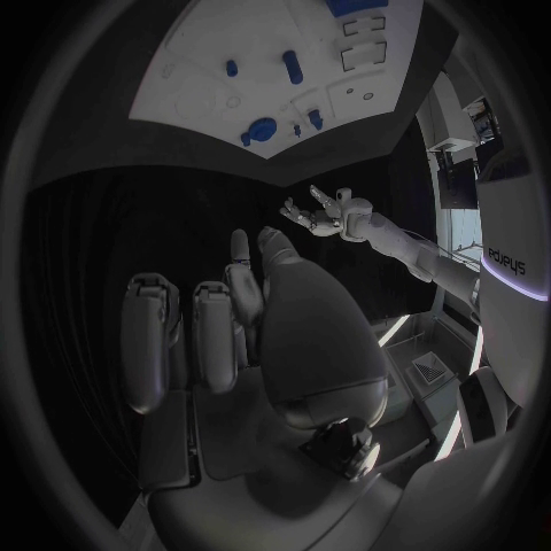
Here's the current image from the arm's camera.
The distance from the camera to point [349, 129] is 32.7 centimetres.
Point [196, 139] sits 24.7 centimetres from the camera.
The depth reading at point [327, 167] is 64.0 centimetres.
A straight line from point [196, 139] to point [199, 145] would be 2.2 centimetres long.
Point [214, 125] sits 22.7 centimetres from the camera.
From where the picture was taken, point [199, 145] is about 26.8 centimetres away.
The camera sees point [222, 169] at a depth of 41.9 centimetres.
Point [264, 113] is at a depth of 23.4 centimetres.
